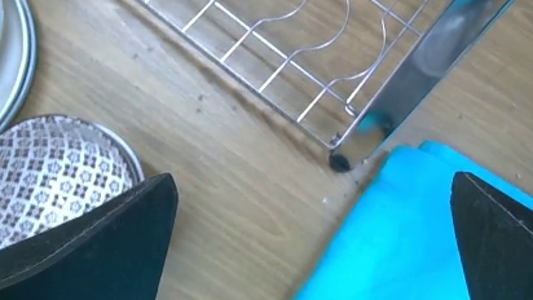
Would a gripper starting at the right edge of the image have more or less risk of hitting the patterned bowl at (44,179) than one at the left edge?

Less.

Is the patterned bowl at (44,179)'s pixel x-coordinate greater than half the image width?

No.

